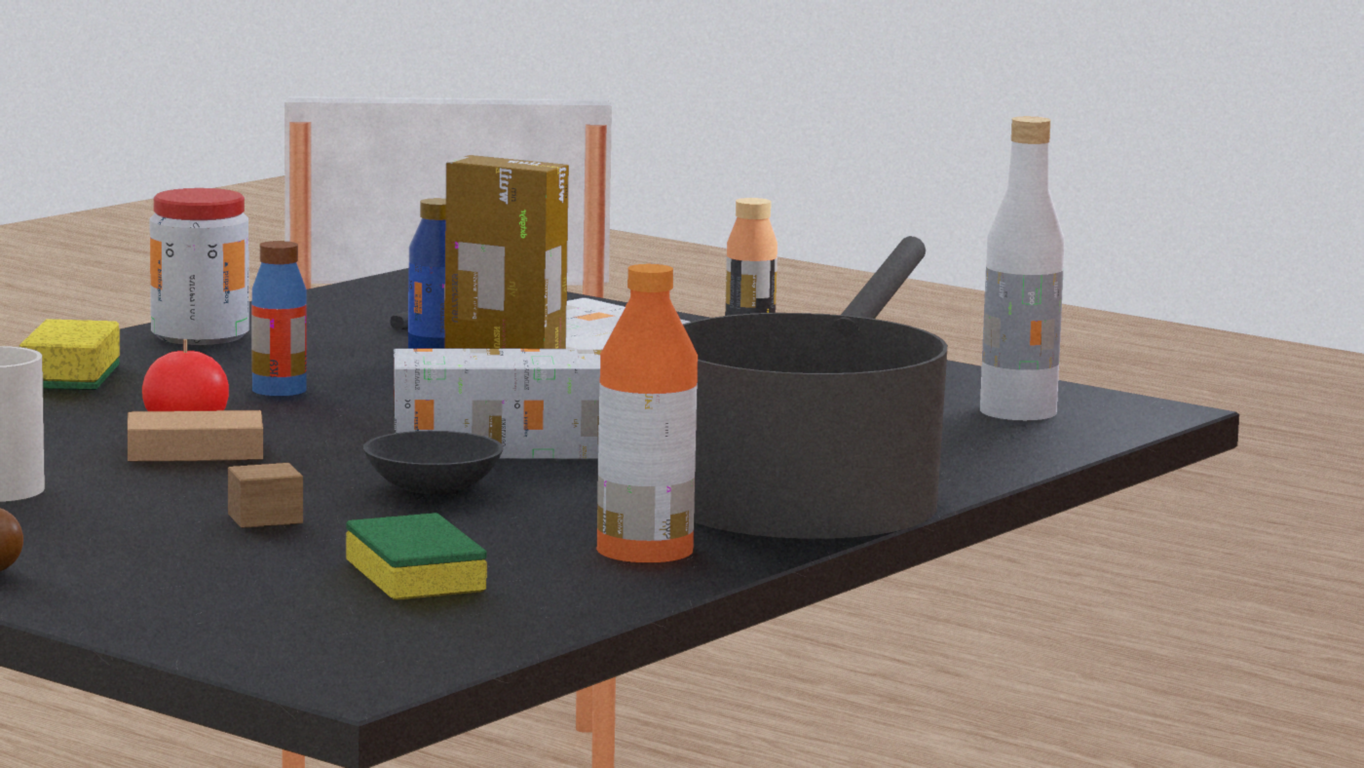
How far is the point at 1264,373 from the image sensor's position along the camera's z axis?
276.48 inches

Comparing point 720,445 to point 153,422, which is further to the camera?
point 153,422

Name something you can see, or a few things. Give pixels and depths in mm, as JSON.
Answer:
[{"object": "block", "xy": [265, 495], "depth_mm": 2425}]

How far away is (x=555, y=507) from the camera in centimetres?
249.6

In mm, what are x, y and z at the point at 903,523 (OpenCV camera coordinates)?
(152, 96, 2459)

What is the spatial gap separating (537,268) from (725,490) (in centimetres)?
44.7

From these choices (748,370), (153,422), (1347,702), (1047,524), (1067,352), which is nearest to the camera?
(748,370)

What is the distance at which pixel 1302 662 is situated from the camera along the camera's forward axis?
5.179m

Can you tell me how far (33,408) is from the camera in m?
2.482

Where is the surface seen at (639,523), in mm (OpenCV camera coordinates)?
(-28, 92, 2359)

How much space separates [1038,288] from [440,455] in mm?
497

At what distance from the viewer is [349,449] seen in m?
2.642

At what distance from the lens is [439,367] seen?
2.606 m

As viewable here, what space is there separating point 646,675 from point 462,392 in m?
2.473

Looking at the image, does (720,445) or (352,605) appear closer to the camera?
(352,605)

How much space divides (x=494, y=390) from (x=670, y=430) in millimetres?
295

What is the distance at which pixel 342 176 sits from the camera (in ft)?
15.147

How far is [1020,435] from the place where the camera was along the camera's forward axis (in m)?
2.732
